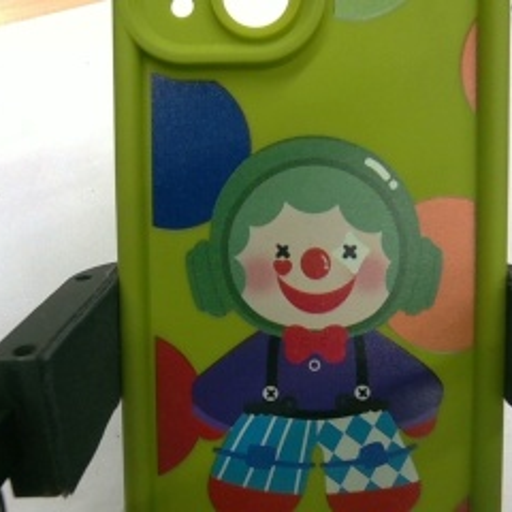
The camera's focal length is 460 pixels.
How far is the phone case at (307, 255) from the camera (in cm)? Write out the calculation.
Physical size ~ 6.9 cm
Endpoints: (120, 255), (504, 255)
Size in pixels = 504 - 120 = 384 px
Distance from the camera = focal length * physical size / size in pixels = 460 * 6.9 / 384 = 8.3 cm
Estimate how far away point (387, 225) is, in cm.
8.1
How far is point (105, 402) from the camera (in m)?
0.08
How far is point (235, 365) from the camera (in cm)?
8.7
